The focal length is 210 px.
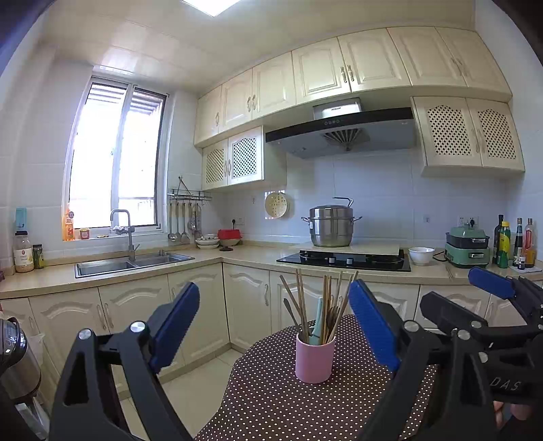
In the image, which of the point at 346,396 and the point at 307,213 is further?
the point at 307,213

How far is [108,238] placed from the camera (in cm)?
112.9

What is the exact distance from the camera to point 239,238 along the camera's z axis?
184.2 cm

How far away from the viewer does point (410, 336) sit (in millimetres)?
72

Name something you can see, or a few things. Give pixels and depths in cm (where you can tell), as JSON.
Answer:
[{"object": "brown polka-dot cloth", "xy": [272, 404], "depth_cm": 26.9}, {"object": "white bowl", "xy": [421, 255], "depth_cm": 85.9}, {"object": "green cooker", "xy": [468, 246]}, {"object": "beige counter", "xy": [251, 256]}, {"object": "pink cup", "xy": [315, 358], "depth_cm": 32.4}, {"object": "sink", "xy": [132, 263]}]

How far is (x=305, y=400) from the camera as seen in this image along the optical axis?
27.6 centimetres

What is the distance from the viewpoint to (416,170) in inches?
44.82

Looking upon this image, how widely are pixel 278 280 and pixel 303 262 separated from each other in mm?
169

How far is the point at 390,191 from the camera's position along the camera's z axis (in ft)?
4.112

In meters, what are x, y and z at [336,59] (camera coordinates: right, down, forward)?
(0.416, -1.106, 0.996)

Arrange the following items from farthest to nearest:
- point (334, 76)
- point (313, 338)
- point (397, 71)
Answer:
1. point (334, 76)
2. point (397, 71)
3. point (313, 338)

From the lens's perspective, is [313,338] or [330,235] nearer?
[313,338]

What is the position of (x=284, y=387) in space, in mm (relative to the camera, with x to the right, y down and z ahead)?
(22, 307, 315)

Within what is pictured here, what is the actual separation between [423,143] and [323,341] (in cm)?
115.5

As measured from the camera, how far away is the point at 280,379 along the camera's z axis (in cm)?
33.7

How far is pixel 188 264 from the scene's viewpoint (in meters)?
1.163

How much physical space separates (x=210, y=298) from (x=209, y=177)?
3.424 feet

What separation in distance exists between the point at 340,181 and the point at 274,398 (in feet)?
4.630
